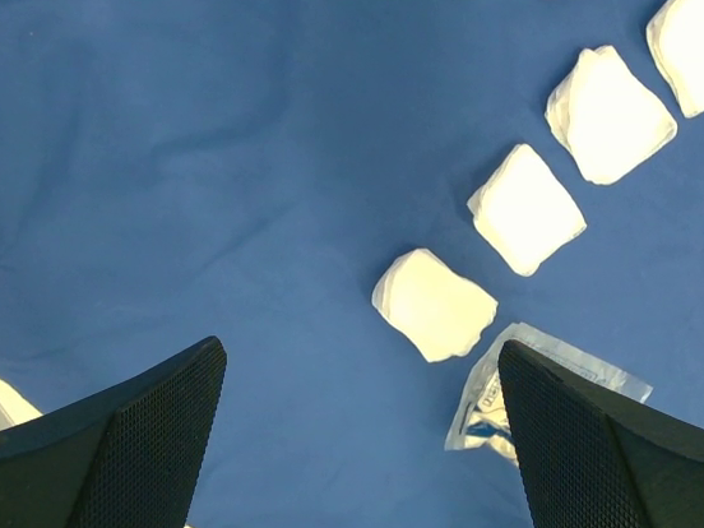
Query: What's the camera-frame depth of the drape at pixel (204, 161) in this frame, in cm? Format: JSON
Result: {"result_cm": 30.1}
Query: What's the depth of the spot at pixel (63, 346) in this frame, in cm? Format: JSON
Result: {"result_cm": 33.1}
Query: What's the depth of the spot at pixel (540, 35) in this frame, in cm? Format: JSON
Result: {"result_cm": 28.5}
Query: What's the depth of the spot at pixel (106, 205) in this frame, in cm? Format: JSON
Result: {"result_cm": 30.7}
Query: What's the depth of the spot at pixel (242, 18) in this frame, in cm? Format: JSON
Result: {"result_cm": 27.9}
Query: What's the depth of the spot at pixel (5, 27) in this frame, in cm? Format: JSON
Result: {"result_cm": 27.5}
